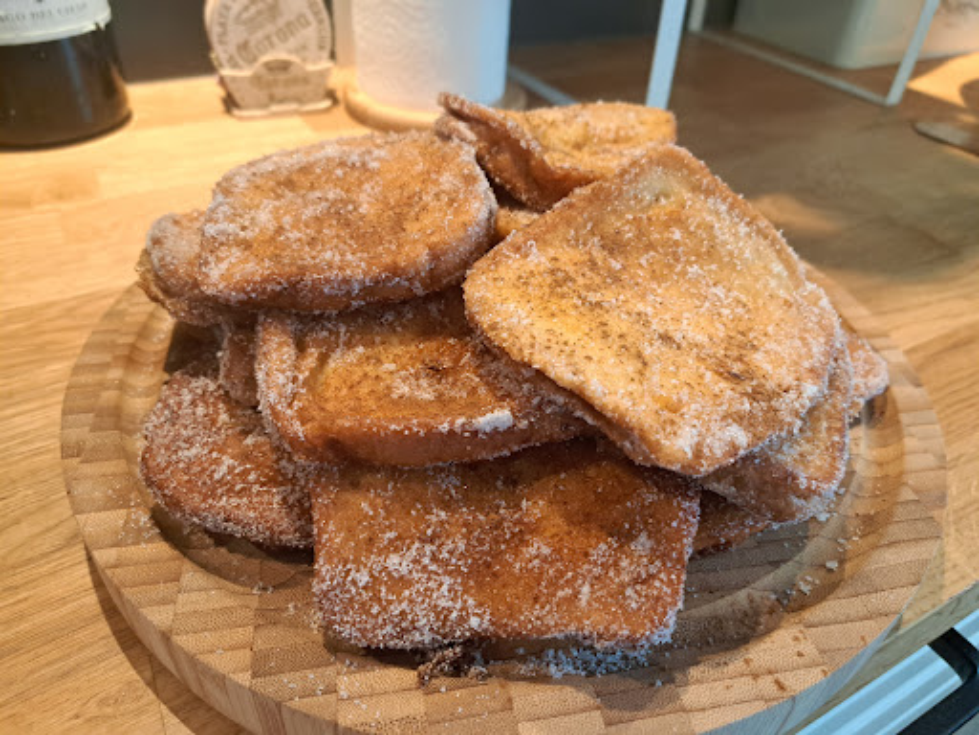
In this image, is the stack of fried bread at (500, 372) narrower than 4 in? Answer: No
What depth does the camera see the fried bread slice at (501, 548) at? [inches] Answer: 12.3 in.
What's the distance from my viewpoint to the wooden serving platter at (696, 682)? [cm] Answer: 29.5 cm, roughly.
